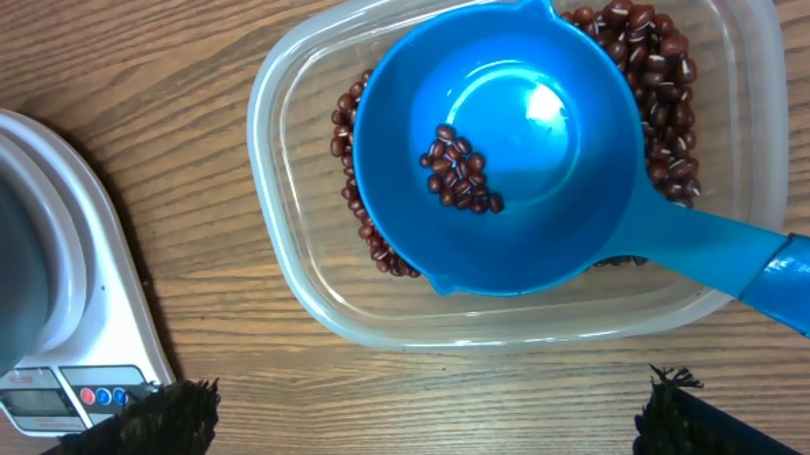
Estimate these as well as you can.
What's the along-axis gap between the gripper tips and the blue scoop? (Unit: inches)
3.8 in.
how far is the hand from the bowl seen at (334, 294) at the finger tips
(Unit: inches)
3.2 in.
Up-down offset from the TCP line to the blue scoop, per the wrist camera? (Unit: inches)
Up by 2.4 in.
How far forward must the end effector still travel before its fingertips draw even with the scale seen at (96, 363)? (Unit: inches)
5.7 in.
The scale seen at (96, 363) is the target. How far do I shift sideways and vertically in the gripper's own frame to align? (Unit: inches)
Left by 8.3 in, then down by 4.4 in.
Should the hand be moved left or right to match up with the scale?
Left.
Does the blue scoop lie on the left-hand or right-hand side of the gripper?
Right.
